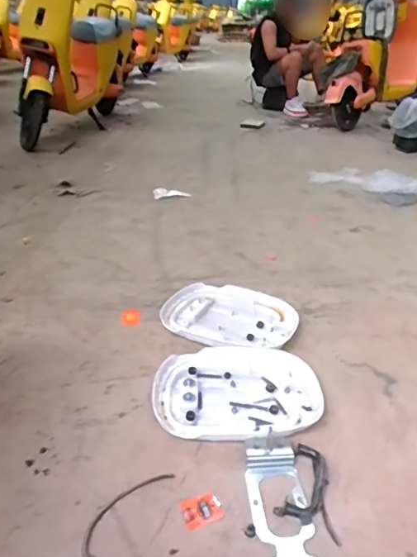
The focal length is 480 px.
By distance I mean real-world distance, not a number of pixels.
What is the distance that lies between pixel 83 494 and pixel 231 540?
26.3 cm

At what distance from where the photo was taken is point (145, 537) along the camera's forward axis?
2.549 ft

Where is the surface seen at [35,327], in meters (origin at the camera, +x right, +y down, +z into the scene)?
(-0.441, 0.125, 1.222)

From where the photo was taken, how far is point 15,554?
737mm

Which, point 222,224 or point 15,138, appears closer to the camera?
point 222,224

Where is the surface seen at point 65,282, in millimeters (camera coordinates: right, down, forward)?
(-424, 11, 1417)

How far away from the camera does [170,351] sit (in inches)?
46.24

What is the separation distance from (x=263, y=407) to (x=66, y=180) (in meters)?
1.47

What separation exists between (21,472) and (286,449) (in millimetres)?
488

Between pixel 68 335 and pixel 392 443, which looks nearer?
pixel 392 443

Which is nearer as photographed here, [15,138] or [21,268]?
[21,268]

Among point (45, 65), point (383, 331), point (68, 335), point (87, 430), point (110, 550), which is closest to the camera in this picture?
point (110, 550)

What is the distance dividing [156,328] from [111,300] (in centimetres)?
20.9

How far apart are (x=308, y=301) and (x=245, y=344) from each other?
32.3 cm

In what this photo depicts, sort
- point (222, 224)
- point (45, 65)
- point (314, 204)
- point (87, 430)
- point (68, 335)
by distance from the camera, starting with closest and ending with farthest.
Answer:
point (87, 430), point (68, 335), point (222, 224), point (314, 204), point (45, 65)

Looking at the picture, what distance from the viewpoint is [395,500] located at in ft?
2.85

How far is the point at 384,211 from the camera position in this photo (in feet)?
6.67

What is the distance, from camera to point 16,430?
36.70 inches

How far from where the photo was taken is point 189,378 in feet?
3.52

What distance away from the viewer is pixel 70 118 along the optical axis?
2.66 meters

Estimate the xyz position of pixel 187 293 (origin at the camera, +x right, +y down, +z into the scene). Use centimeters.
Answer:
(-5.9, 4.4, 136.8)

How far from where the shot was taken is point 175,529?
798 millimetres

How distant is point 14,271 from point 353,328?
3.194 feet
